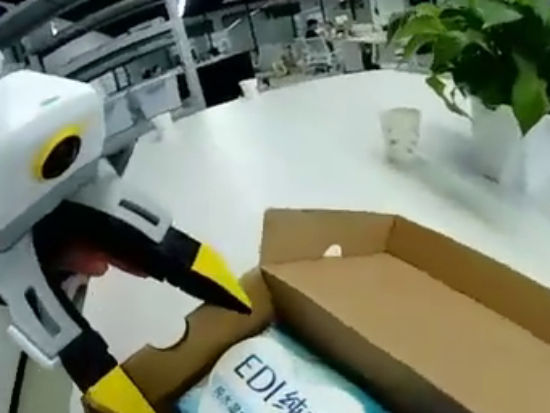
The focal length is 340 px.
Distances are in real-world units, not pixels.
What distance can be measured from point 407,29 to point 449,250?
317mm

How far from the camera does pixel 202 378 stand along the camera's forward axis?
0.693 feet

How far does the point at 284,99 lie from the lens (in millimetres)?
1201

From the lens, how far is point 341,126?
76.8 centimetres

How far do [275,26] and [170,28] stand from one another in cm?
413.0

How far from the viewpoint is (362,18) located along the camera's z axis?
521.6 centimetres

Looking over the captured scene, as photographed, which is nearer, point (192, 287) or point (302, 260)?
point (192, 287)

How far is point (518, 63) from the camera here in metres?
0.29

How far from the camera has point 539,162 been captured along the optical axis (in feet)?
1.24

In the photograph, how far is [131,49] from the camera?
192.4cm

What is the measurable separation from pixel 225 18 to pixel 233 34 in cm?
33.2

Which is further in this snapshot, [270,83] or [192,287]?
[270,83]

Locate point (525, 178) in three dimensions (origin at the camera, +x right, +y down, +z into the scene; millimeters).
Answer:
(350, -64, 396)

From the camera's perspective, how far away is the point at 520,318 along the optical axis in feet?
0.69

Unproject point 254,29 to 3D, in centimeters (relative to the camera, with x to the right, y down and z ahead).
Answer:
(-42.3, -301.3, 520.6)

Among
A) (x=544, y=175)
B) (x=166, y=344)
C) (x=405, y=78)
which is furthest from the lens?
(x=405, y=78)

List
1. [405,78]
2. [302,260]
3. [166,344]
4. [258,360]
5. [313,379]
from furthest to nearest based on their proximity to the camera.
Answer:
1. [405,78]
2. [166,344]
3. [302,260]
4. [258,360]
5. [313,379]

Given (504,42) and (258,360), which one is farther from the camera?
(504,42)

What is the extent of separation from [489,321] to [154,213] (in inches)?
9.63

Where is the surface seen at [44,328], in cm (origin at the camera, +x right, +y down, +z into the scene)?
(-10.7, 4.6, 12.2)

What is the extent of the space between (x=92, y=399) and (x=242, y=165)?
0.58 metres

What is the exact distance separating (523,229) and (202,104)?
1806 mm

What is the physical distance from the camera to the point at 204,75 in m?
2.24
